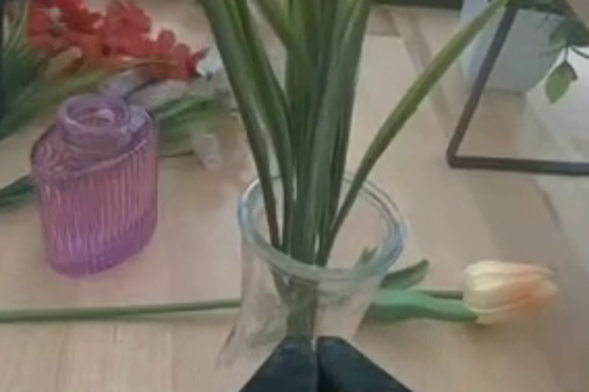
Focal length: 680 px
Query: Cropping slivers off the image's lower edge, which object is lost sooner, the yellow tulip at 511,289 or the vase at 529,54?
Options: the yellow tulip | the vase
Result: the yellow tulip
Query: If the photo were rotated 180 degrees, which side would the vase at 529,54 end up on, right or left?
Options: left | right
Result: left
